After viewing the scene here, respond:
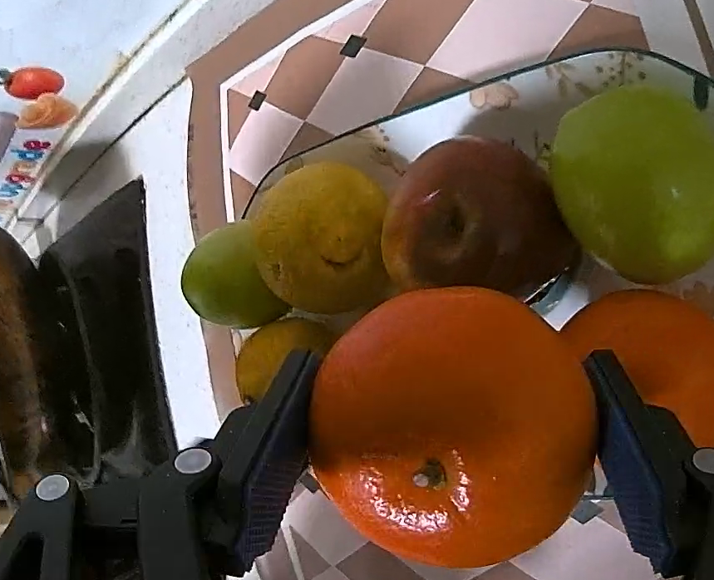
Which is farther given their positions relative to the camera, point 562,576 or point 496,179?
point 562,576

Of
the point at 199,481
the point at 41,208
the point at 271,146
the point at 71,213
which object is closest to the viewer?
the point at 199,481

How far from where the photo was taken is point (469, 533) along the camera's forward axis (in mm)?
85

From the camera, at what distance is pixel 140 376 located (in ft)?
1.45

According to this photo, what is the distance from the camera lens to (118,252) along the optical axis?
461mm

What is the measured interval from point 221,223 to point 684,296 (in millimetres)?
285

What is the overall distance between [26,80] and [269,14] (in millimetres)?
232

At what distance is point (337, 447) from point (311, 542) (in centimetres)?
26.0

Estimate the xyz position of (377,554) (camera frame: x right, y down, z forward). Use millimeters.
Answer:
(6, 156, 275)

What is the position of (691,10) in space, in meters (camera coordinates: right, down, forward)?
(0.125, -0.106, 0.144)

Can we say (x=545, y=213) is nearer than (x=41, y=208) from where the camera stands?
Yes

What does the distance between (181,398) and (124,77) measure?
26.4 cm

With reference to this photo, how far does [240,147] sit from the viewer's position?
0.33 meters

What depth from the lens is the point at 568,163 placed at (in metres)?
0.13

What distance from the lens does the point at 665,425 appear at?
7.7 cm

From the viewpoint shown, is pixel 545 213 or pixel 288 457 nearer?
pixel 288 457

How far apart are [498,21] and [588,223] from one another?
122mm

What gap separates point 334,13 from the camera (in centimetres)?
26.5

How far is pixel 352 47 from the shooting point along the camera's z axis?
0.26 m

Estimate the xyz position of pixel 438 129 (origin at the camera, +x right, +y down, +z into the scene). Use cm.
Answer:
(3.2, -6.5, 20.1)

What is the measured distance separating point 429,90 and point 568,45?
71mm

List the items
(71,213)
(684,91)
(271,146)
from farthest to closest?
(71,213) → (271,146) → (684,91)

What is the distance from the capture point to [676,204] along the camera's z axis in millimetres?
114
